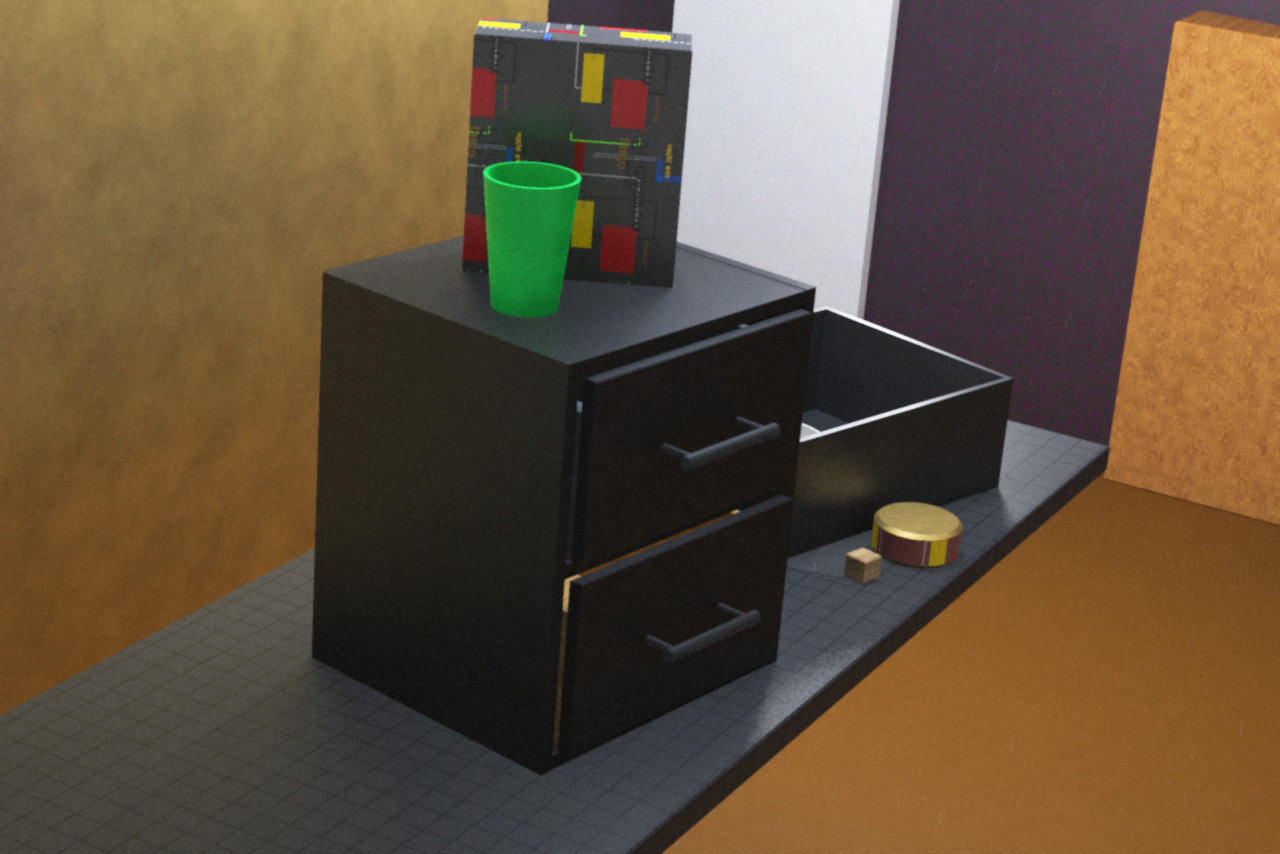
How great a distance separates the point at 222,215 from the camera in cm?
245.4

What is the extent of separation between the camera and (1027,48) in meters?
4.75

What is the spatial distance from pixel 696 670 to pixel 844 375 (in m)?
0.71

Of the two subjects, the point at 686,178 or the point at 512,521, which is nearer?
the point at 512,521

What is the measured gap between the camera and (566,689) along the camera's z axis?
191.3 centimetres

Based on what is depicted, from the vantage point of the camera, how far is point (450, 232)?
2834mm

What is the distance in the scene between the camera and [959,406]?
2.46 m

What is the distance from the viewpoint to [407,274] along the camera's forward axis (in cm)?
197.1

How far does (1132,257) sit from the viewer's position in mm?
4732

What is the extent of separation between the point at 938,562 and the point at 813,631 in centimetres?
20.0

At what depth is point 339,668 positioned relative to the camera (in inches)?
81.22

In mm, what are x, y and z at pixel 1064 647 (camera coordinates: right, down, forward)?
(694, 360, 4035)

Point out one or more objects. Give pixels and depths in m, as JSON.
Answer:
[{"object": "can", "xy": [916, 535], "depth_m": 2.336}, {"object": "box", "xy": [589, 130], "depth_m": 1.943}]

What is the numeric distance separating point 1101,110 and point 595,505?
304.9 centimetres

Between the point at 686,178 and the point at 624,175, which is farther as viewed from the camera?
the point at 686,178

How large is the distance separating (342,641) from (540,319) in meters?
0.35

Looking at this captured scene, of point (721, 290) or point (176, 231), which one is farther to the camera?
point (176, 231)

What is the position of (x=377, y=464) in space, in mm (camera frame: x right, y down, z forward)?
(-210, 30, 1970)
